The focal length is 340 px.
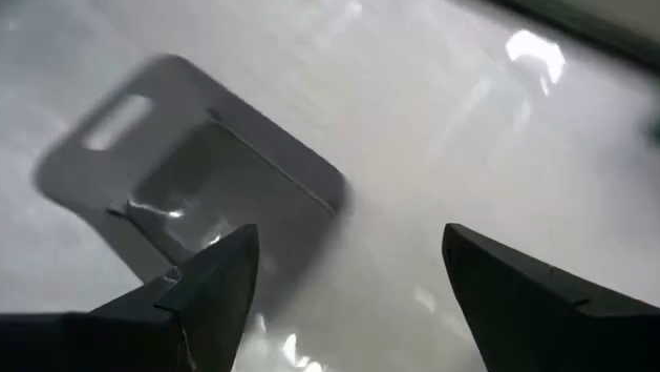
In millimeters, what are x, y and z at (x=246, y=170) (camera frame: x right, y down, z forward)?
(-77, -14, 311)

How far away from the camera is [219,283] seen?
0.074m

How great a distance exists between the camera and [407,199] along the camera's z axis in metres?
0.293

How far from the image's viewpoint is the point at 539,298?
66 millimetres

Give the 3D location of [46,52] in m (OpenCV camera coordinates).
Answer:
(-0.331, -0.156, 0.389)

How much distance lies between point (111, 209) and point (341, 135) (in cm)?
21.3

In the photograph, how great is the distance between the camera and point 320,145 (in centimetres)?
31.8

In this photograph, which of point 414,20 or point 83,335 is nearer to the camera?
point 83,335

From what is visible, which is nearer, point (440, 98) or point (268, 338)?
point (268, 338)

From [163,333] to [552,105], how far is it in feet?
1.182

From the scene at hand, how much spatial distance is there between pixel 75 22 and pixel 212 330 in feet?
1.610

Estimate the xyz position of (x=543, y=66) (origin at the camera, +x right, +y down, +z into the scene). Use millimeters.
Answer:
(206, -115, 328)

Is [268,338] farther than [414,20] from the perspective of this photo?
No

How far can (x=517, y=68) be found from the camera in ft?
1.082

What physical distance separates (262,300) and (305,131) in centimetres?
15.5

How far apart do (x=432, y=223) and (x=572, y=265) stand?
10.8 cm

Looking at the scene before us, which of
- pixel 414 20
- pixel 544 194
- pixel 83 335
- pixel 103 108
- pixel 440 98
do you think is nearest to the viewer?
pixel 83 335

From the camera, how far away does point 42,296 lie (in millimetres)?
288

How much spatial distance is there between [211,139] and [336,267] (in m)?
0.169

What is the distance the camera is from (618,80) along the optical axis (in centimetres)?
31.5

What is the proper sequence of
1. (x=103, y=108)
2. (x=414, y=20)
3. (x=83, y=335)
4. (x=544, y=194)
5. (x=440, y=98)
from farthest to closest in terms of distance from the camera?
1. (x=414, y=20)
2. (x=440, y=98)
3. (x=544, y=194)
4. (x=103, y=108)
5. (x=83, y=335)

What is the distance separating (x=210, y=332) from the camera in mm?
70

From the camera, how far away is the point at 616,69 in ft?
1.047
